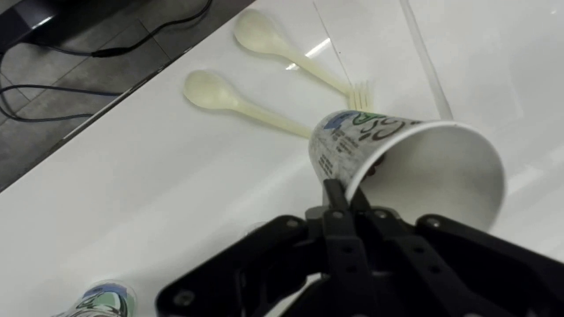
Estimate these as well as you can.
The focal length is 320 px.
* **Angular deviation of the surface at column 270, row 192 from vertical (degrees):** 90
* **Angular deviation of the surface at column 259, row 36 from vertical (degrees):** 88
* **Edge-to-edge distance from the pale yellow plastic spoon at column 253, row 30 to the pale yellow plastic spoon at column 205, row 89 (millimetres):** 38
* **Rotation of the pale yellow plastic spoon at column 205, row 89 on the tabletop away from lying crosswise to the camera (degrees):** 18
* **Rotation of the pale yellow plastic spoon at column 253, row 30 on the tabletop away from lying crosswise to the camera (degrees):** 26
